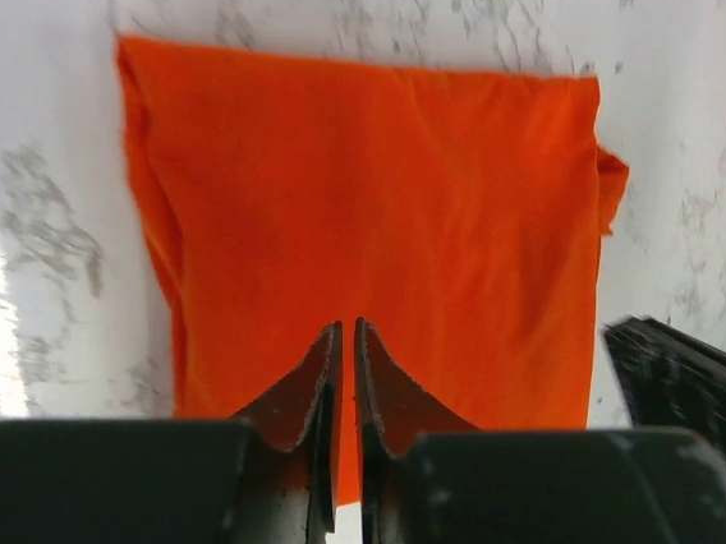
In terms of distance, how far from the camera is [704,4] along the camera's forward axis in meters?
0.316

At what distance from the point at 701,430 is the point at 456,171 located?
0.440 ft

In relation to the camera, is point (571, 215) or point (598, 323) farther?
point (598, 323)

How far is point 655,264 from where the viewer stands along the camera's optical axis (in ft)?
1.152

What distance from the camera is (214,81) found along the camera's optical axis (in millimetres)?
175

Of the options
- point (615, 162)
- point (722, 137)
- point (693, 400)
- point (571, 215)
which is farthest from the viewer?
point (722, 137)

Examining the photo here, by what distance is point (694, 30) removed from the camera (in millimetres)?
317

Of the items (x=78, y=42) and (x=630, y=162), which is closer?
(x=78, y=42)

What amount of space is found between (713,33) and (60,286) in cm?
40.4

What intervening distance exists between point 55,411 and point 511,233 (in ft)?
0.721

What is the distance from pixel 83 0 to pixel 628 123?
0.970 feet

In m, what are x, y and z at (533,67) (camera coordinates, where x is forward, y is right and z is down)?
(0.269, 0.091, -0.110)

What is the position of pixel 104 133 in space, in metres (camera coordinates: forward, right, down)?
(0.187, -0.099, -0.053)

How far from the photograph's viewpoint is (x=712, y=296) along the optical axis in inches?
15.45

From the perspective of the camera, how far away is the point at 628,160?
0.316m

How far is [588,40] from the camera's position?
0.922 feet

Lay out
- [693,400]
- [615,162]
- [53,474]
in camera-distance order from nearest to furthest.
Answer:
[53,474] < [693,400] < [615,162]

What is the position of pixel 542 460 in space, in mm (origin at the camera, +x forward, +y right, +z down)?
(33, 12, 12)

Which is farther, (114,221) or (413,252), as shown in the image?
(413,252)

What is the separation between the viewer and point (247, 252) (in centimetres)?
19.0

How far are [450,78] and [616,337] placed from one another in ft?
0.427

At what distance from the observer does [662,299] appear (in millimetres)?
365

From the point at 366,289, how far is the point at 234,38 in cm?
11.6
